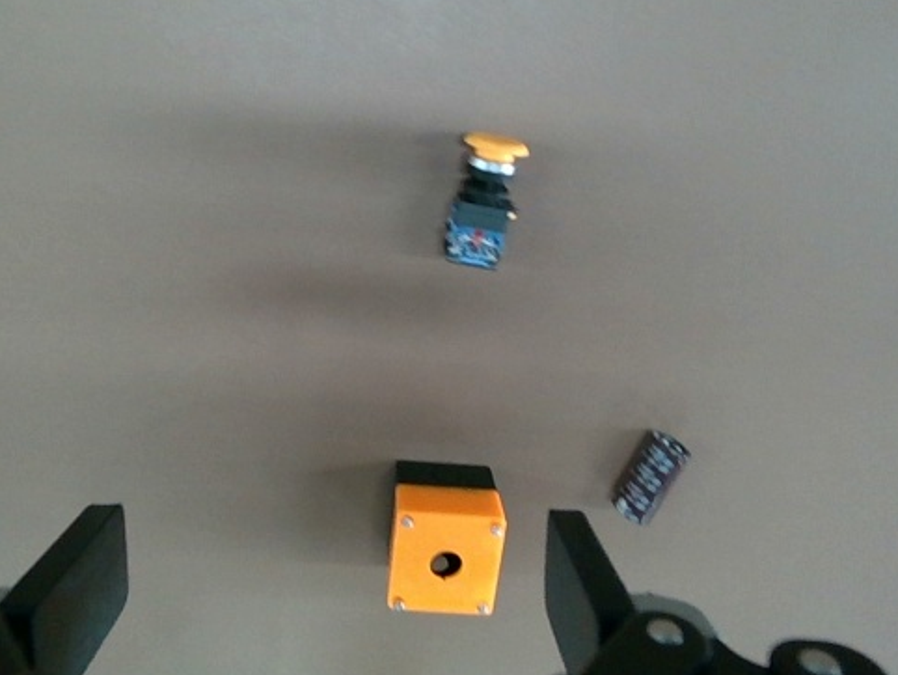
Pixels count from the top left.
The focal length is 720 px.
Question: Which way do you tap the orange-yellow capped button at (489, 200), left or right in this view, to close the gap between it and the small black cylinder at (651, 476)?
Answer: right

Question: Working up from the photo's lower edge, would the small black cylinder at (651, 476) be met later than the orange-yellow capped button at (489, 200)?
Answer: no

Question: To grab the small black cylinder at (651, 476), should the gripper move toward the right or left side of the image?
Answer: right

